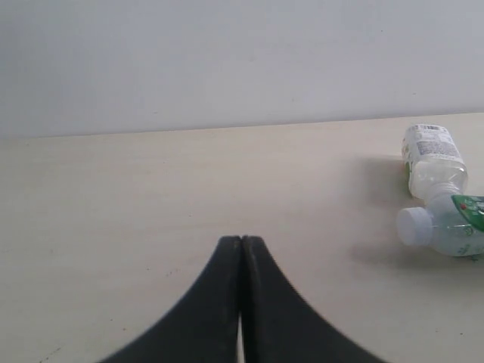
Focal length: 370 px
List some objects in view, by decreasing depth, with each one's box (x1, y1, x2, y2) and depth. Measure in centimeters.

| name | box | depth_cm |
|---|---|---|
| clear plastic bottle | [402, 124, 468, 204] | 47.3 |
| clear plastic bottle | [397, 184, 484, 256] | 37.6 |

